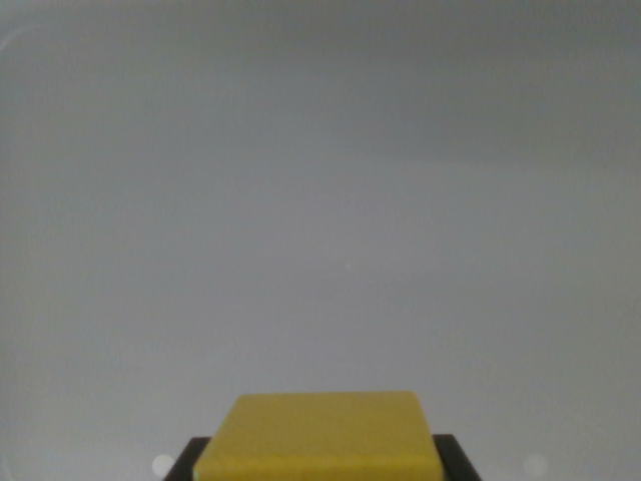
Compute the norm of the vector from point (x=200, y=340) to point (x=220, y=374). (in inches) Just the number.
1

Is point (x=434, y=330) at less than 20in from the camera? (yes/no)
Yes.

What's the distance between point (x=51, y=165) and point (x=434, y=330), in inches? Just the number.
11

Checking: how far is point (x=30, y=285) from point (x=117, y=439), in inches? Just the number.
5

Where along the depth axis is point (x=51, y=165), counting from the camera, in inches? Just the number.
16

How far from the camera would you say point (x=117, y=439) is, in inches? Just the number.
16

